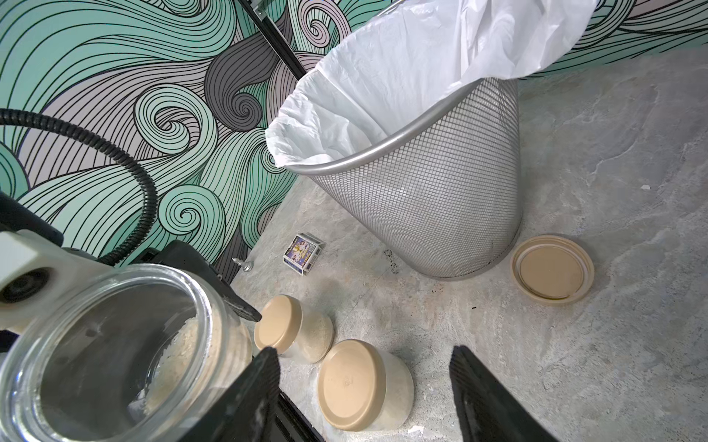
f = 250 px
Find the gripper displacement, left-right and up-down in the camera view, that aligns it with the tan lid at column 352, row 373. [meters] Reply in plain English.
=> The gripper is lined up with the tan lid at column 352, row 373 once it moves 0.010 m to the left and 0.178 m down.
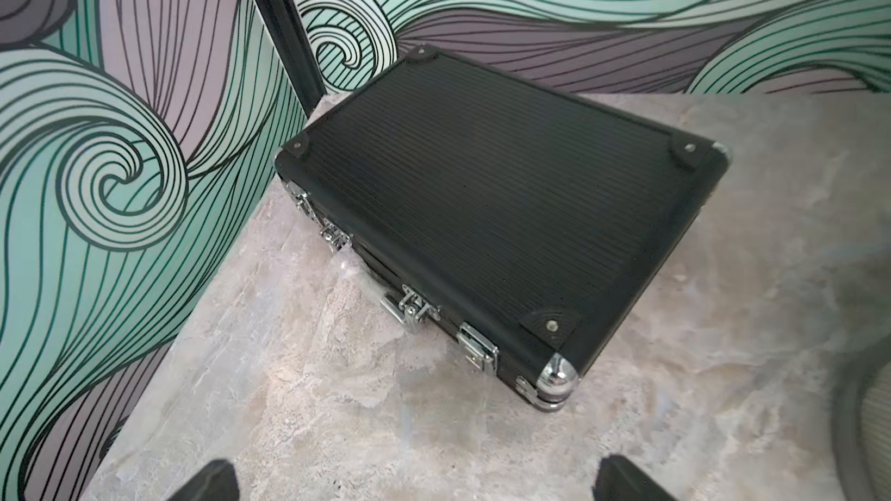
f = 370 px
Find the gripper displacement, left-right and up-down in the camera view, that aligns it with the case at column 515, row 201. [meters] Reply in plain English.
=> The gripper is lined up with the case at column 515, row 201 once it moves 0.068 m to the right and 0.009 m up.
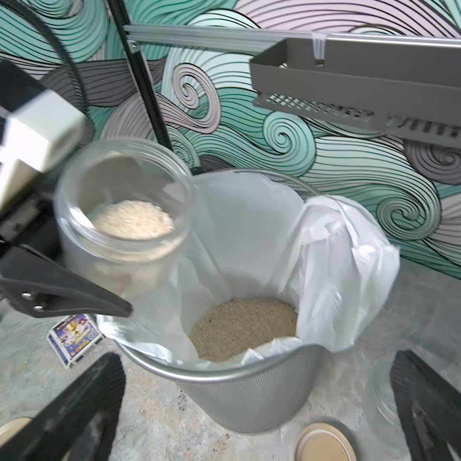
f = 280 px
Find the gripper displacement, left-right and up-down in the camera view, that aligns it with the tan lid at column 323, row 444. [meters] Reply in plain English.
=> The gripper is lined up with the tan lid at column 323, row 444 once it moves 0.096 m to the right and 0.373 m down.
